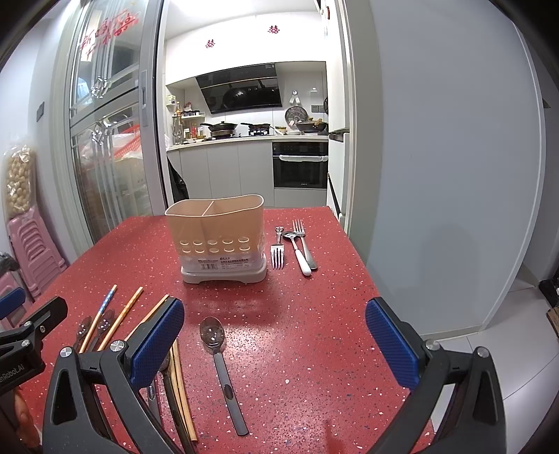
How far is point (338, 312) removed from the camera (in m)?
0.29

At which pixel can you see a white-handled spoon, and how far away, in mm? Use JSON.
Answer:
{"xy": [299, 253], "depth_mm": 421}

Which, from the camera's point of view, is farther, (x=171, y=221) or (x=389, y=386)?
(x=171, y=221)

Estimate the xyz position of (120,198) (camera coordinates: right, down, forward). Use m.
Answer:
(-0.697, -0.183, 0.783)

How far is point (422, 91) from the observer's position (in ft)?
1.12

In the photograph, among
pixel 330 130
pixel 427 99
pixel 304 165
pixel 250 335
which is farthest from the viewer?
pixel 304 165

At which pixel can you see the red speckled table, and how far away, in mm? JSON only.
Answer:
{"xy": [314, 332], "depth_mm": 261}

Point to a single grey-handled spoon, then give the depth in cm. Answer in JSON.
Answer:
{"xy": [222, 363], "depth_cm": 21.5}

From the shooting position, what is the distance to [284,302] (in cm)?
31.4

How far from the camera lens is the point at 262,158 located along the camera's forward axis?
6.406 feet

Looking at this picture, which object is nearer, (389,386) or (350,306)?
(389,386)

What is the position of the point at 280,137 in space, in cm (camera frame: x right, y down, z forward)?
(5.7, -93.7, 183.0)

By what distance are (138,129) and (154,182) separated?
0.862 ft

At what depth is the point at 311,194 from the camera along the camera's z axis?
2021mm

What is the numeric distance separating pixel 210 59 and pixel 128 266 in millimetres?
2338

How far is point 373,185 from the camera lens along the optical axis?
1.599 feet

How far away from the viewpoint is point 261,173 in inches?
79.48

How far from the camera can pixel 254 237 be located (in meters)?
0.33

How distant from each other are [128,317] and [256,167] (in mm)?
1913

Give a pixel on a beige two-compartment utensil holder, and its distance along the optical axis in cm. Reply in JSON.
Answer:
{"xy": [218, 238], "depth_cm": 31.8}

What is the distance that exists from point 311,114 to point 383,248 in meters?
2.10
